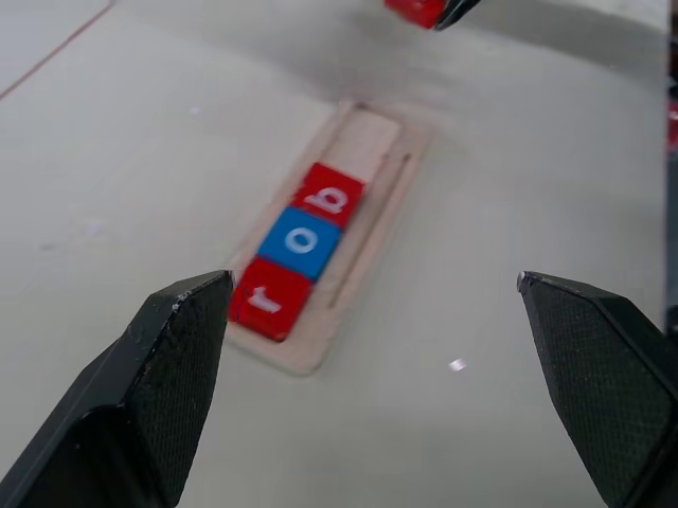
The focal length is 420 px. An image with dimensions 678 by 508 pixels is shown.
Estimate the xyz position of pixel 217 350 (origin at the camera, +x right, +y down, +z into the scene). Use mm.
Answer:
(-27, 21, 92)

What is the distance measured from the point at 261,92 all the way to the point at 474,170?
0.450ft

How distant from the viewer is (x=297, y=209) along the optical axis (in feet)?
0.691

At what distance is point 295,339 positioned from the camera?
0.185 metres

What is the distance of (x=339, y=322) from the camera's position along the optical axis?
0.192 meters

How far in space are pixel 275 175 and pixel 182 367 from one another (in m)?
0.170

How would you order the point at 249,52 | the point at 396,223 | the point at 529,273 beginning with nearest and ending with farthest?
the point at 529,273
the point at 396,223
the point at 249,52

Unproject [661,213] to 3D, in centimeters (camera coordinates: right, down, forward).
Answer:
(19.2, -2.5, 24.6)

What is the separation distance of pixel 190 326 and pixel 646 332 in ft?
0.251

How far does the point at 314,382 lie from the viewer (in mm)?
180

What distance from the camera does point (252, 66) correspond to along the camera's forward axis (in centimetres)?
26.6

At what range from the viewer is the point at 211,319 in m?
0.087

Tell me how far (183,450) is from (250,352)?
0.112 m

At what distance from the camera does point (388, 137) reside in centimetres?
24.8

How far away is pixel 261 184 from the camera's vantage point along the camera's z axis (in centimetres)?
22.5

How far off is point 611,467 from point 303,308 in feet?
0.451

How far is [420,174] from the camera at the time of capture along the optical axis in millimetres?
241

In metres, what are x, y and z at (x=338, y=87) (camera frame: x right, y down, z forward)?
(0.000, -0.108, 0.266)

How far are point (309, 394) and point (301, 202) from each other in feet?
0.304

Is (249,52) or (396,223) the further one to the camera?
(249,52)

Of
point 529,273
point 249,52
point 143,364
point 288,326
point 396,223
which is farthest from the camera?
point 249,52

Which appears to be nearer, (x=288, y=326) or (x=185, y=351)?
(x=185, y=351)

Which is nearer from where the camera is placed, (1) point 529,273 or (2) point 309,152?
(1) point 529,273
